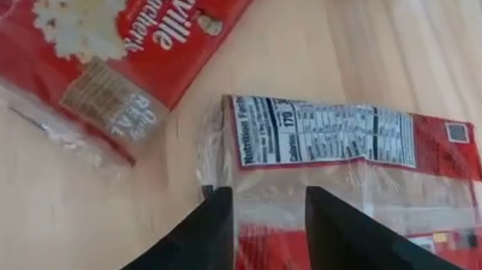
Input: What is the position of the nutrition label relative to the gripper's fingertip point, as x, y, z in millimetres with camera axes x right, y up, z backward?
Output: (17, 20, -87)
